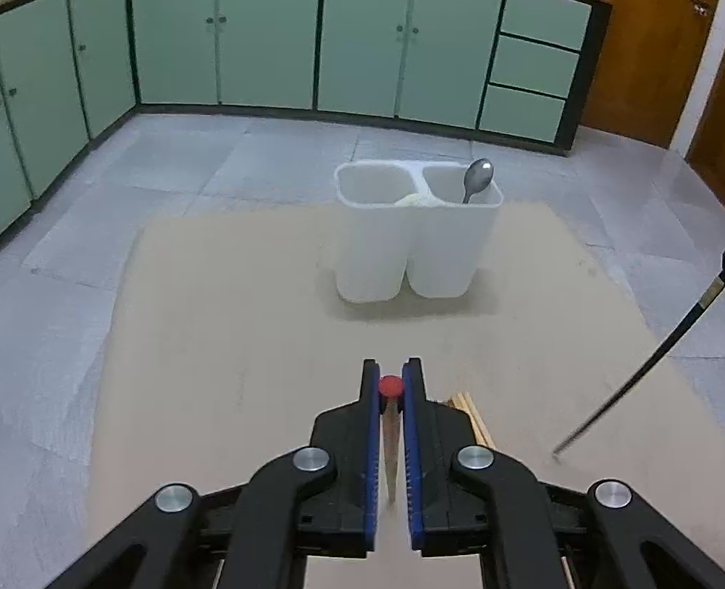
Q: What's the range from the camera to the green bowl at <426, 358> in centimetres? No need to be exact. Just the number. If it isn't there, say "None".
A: None
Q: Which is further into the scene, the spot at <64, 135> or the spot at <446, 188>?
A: spot at <64, 135>
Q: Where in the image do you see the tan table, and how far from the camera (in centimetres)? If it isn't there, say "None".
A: <216, 314>, 42 cm
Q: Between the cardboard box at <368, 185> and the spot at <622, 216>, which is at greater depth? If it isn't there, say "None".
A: None
